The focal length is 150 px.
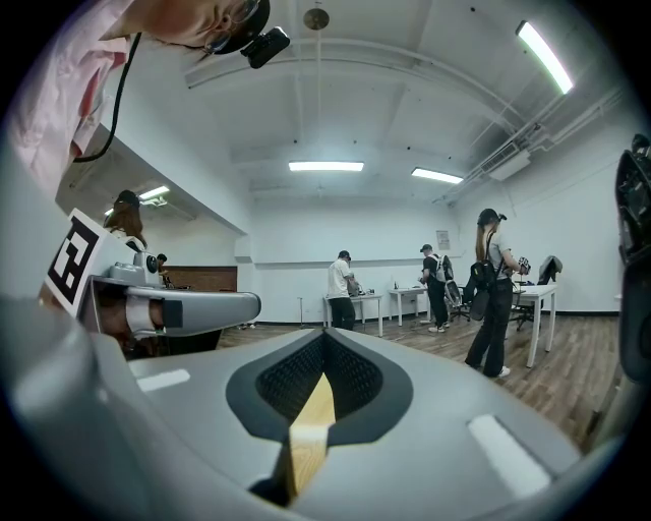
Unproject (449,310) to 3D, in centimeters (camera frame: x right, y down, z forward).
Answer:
(276.7, 119.6, 282.2)

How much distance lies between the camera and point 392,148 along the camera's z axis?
91.40 inches

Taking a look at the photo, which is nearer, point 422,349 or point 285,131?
point 422,349

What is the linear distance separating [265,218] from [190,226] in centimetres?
240.4

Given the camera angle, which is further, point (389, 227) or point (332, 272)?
point (389, 227)

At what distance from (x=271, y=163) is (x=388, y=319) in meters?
4.099

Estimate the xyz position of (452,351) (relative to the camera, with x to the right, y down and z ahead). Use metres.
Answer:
(1.611, 1.199, 1.458)

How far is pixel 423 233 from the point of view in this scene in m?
3.470

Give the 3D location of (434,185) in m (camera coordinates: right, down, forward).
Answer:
(2.711, -1.788, 3.166)

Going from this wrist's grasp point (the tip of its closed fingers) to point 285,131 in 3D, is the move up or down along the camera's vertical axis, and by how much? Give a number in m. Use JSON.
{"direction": "up", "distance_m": 2.052}

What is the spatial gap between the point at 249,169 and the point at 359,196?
2536mm

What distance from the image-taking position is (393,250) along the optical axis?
3421 millimetres

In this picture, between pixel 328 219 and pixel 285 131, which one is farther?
pixel 328 219

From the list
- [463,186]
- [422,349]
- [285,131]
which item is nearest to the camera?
[422,349]

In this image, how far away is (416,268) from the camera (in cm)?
340.6

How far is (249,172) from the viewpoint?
2.767 metres

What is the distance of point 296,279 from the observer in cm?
336.9

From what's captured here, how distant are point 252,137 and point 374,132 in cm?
200.5

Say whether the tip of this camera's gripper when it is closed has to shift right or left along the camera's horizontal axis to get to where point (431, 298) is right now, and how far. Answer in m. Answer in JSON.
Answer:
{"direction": "right", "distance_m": 1.809}

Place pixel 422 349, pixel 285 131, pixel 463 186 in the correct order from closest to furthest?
pixel 422 349 < pixel 285 131 < pixel 463 186

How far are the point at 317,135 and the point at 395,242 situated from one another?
2738 millimetres

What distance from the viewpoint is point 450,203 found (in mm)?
3531

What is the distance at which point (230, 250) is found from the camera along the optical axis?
3.461m

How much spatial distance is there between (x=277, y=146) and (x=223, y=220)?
5.226 feet

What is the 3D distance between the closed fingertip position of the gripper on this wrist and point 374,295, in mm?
2541

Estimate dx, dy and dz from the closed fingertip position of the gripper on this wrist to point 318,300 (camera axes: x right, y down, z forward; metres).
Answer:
(-0.142, 0.891, 3.199)

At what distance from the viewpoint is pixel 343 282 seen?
2228 mm
